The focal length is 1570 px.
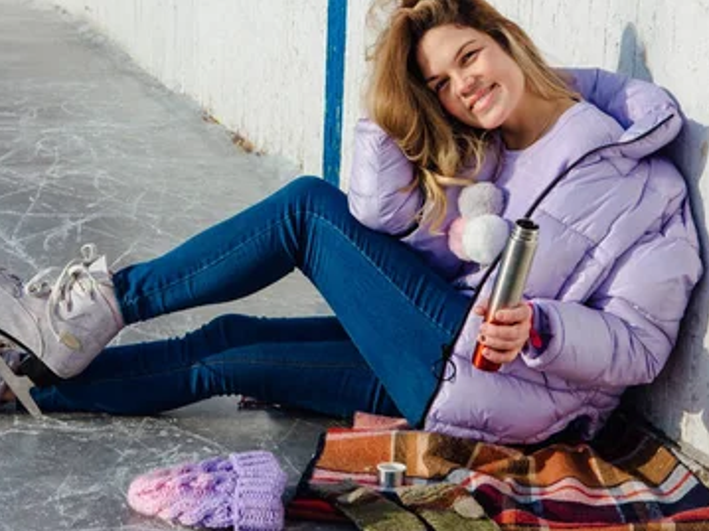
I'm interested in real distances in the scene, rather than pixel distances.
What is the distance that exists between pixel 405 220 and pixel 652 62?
0.58 metres

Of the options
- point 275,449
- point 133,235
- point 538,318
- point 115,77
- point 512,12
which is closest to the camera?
point 538,318

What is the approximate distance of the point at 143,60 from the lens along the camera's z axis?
10676mm

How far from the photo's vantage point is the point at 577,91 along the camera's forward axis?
3.01 m

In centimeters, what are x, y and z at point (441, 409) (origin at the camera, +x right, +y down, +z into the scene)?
(15, 26, 281)

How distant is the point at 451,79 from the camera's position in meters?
2.93

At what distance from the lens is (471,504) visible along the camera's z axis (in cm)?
271

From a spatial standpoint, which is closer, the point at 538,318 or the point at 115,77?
the point at 538,318

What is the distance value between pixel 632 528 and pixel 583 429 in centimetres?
34

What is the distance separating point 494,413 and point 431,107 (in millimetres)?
586

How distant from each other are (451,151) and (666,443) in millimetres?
684

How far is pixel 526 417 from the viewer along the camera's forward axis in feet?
9.26

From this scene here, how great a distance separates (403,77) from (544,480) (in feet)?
2.55

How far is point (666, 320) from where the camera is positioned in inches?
112

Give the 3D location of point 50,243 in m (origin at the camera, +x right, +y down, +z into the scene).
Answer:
(-0.95, -0.07, 4.88)

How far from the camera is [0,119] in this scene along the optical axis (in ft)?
25.7

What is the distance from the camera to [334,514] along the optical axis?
2721 mm

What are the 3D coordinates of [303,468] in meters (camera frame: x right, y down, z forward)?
(-0.10, 0.39, 3.03)

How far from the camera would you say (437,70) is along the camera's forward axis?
9.61ft

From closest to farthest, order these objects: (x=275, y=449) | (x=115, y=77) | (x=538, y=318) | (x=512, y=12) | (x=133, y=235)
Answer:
(x=538, y=318)
(x=275, y=449)
(x=512, y=12)
(x=133, y=235)
(x=115, y=77)

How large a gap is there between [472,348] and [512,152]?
1.42ft

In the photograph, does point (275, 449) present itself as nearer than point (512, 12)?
Yes
